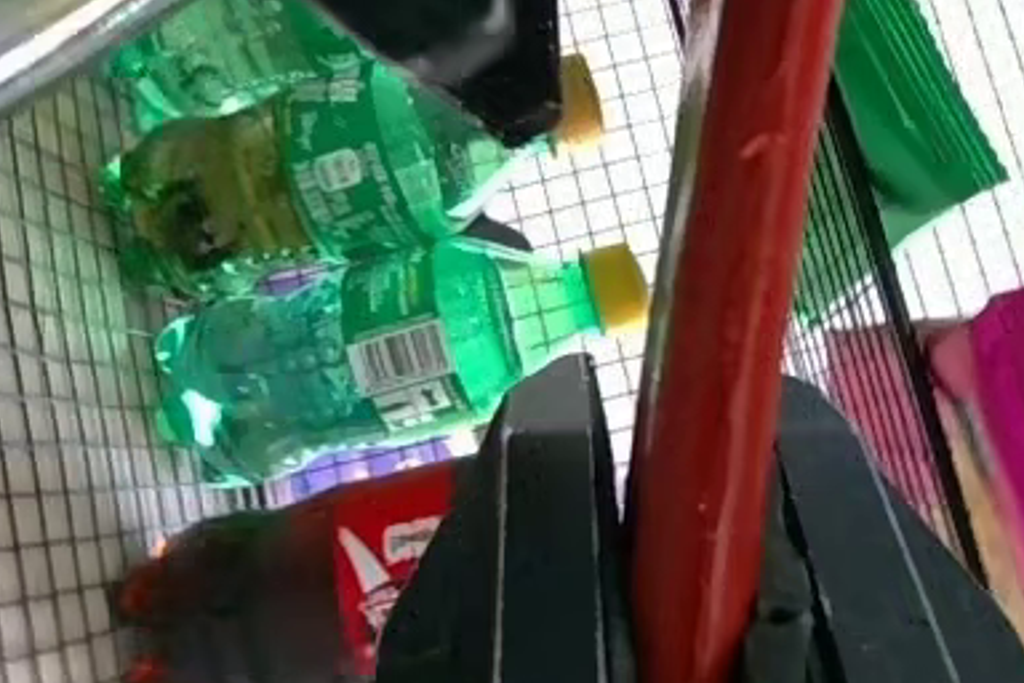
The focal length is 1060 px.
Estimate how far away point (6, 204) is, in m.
0.277
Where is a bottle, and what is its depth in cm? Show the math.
Location: (396, 350)
Endpoints: (379, 260), (424, 436)
Span in pixels = √((424 − 379)² + (436 − 260)²) = 182 px
Real span ≈ 5.5 cm
Depth = focal length × real span ÷ span in pixels = 1060 × 5.5 ÷ 182 = 32.0 cm
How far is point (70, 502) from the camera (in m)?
0.272
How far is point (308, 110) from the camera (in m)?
0.313
